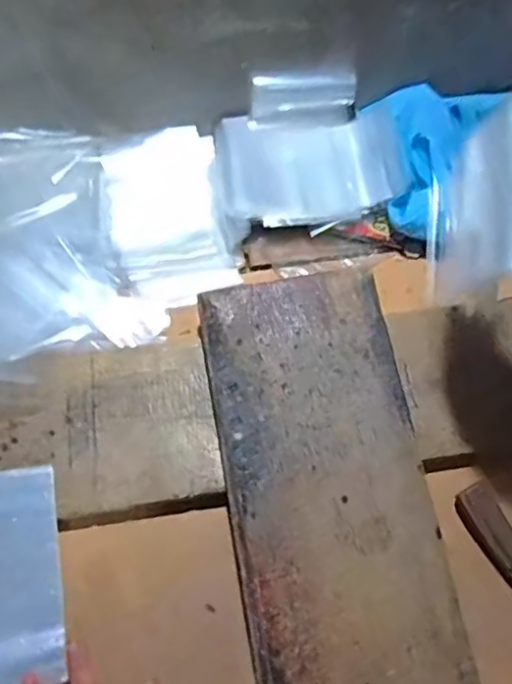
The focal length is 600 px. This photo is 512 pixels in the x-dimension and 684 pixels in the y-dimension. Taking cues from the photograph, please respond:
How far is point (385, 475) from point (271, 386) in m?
0.14

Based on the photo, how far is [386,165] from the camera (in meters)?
0.69

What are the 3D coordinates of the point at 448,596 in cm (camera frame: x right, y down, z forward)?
(16.8, 22.1, 50.8)

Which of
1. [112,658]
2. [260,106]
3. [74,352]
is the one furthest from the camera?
[260,106]

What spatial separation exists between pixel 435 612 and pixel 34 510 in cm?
36.6

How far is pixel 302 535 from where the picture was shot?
520mm

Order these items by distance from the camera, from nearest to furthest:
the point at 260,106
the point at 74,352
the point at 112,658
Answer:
the point at 112,658 → the point at 74,352 → the point at 260,106

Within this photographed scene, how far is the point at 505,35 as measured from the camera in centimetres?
72.8

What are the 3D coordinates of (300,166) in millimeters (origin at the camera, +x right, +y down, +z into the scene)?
(52, -202, 705)

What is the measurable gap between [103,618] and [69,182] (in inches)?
18.75

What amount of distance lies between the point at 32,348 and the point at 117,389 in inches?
3.86

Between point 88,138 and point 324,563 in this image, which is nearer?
point 324,563

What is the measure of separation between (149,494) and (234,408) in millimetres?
112

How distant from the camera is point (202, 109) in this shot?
0.71m

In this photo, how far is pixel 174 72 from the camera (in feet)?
2.18

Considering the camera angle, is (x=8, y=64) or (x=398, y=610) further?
(x=8, y=64)

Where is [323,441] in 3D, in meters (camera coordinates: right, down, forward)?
(0.063, 0.092, 0.552)

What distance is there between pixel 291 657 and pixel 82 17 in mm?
614

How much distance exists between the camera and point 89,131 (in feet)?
2.37

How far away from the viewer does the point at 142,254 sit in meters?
0.69

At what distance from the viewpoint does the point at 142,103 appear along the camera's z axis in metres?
0.70

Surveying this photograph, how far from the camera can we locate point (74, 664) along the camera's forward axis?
1.602 feet

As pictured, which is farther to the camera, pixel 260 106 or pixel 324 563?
pixel 260 106
